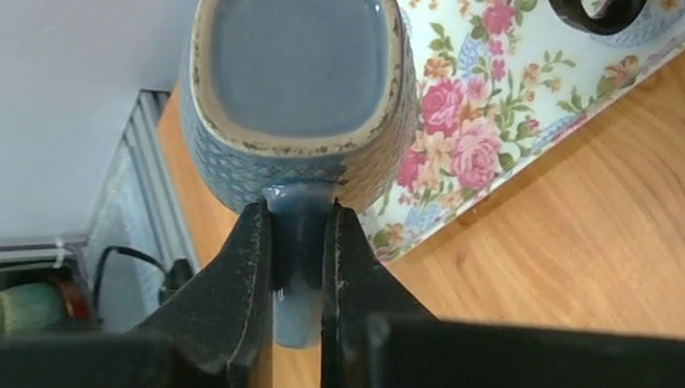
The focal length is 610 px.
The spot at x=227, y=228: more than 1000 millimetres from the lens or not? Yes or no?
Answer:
No.
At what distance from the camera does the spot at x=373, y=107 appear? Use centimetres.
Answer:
12.1 centimetres.
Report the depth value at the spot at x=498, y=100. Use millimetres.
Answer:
295 millimetres.
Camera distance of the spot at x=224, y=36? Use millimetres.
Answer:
121 millimetres.
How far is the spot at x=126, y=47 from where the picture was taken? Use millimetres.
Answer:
612 millimetres.
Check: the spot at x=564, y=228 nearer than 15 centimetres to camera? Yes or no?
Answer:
No.
